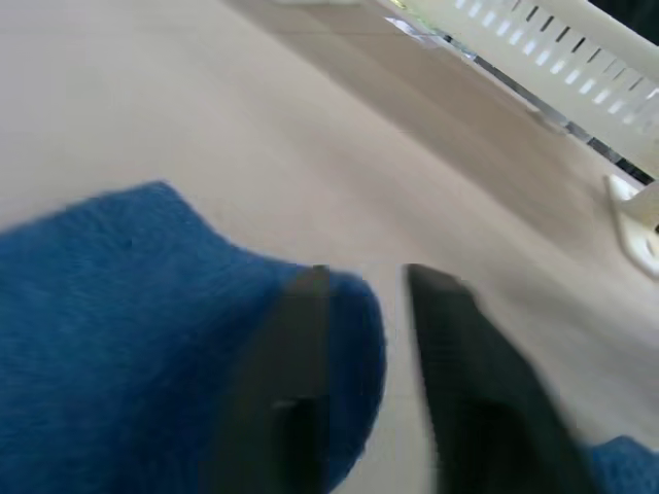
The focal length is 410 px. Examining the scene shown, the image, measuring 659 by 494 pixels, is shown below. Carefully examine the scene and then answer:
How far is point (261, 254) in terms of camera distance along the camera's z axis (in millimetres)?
128

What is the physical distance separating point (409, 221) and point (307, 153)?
0.178 feet

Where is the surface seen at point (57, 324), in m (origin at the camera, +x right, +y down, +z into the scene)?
(-0.054, 0.015, 0.079)

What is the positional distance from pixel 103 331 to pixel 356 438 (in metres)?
0.06

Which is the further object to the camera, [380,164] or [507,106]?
[507,106]

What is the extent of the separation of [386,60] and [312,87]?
122 mm

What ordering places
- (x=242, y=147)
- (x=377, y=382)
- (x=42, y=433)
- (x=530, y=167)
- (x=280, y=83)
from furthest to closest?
(x=530, y=167) > (x=280, y=83) > (x=242, y=147) > (x=377, y=382) > (x=42, y=433)

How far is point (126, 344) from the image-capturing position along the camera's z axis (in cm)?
8.3

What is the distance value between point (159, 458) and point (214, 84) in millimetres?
161

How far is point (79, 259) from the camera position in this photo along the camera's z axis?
89mm

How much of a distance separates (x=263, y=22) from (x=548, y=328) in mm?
247

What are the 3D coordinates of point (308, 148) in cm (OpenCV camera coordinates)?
(-1.0, -4.5, 18.4)

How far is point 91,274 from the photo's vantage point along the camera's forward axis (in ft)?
0.29

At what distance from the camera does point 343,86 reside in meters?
0.25

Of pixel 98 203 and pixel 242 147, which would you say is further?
pixel 242 147

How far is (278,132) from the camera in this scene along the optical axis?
0.597 feet

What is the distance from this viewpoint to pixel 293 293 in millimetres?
80

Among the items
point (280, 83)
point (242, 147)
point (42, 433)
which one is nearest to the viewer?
point (42, 433)

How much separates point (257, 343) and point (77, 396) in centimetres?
3.7

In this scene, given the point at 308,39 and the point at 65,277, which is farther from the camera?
the point at 308,39

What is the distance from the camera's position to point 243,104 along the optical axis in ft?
0.61

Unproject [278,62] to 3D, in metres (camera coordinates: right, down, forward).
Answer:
(-0.030, -0.108, 0.234)

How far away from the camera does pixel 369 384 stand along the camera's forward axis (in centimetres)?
9.6
